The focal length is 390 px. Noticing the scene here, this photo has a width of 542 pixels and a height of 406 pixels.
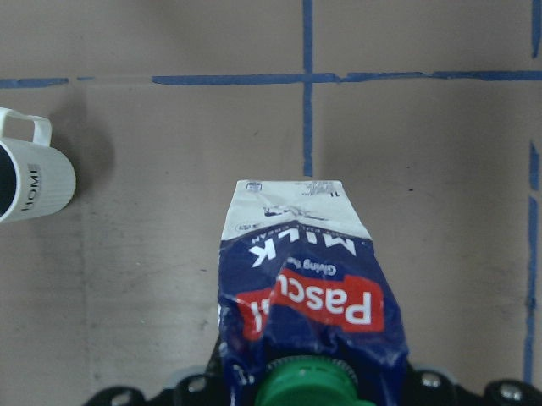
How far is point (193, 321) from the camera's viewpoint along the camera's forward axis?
0.433m

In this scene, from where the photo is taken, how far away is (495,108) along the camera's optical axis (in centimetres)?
40.7

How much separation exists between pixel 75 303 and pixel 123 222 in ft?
0.350

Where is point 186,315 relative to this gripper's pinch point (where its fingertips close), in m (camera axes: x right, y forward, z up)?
(-0.110, 0.273, -0.068)

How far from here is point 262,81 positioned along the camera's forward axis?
41.4cm

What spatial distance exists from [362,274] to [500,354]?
388 millimetres

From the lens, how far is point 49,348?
0.440m

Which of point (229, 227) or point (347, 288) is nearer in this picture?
point (347, 288)

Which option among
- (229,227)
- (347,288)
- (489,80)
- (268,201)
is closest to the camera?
(347,288)

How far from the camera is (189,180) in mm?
423

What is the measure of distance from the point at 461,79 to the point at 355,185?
156mm

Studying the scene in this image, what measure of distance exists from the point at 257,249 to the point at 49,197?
12.47 inches

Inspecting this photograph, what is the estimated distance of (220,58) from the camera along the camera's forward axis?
41.4 centimetres

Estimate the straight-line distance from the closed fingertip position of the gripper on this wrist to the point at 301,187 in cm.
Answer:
8.3

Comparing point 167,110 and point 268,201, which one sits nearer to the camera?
point 268,201

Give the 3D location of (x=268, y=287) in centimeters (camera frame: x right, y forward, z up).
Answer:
(-0.2, 12.9, -2.9)

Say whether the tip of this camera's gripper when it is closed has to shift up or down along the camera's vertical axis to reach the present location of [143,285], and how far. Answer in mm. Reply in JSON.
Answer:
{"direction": "down", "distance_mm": 34}

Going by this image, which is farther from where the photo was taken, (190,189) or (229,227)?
(190,189)

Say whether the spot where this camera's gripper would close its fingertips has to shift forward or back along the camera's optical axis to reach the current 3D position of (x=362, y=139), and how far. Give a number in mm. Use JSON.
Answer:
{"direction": "forward", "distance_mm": 254}

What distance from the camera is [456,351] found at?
1.394 feet

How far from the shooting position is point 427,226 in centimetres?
41.7

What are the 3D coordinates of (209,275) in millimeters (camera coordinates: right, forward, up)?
(-73, 429, -82)

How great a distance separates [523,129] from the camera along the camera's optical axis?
16.05 inches

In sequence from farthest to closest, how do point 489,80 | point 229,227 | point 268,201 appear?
point 489,80 > point 268,201 > point 229,227

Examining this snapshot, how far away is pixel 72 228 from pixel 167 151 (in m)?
0.136

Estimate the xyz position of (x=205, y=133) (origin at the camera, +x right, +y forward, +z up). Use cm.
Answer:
(-7.6, 41.9, 7.2)

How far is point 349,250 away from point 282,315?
0.041 meters
